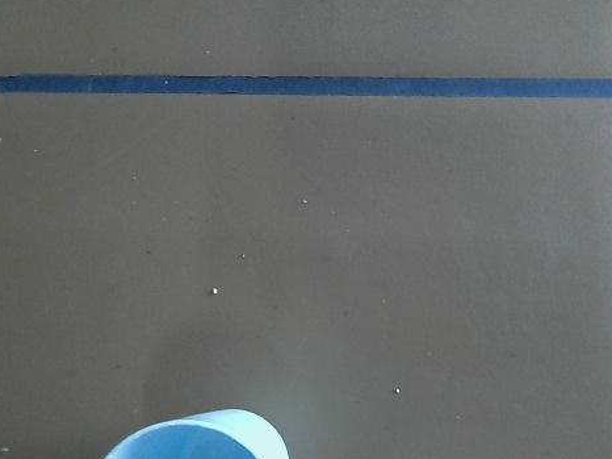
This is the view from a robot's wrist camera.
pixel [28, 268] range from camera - 33 cm
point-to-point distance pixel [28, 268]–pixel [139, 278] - 6 cm
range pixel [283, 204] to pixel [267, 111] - 5 cm
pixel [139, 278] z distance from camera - 32 cm
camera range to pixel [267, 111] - 32 cm
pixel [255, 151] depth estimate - 32 cm
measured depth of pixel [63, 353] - 32 cm
